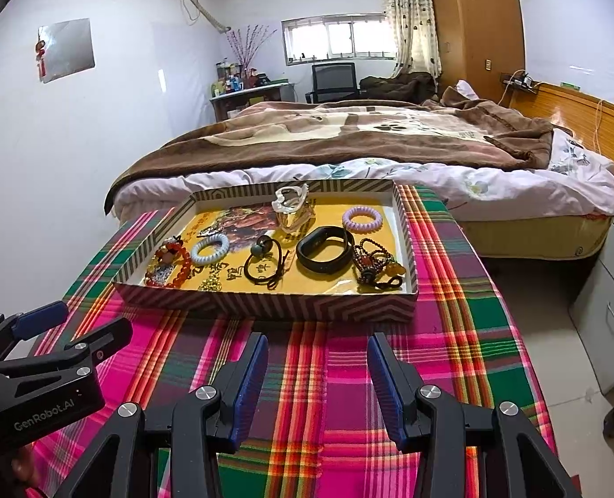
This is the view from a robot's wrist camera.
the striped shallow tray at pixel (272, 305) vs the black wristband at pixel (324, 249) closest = The striped shallow tray
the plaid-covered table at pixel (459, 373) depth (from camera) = 6.5 inches
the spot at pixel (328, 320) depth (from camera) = 8.8 inches
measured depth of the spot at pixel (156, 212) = 19.1 inches
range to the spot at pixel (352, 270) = 10.7 inches
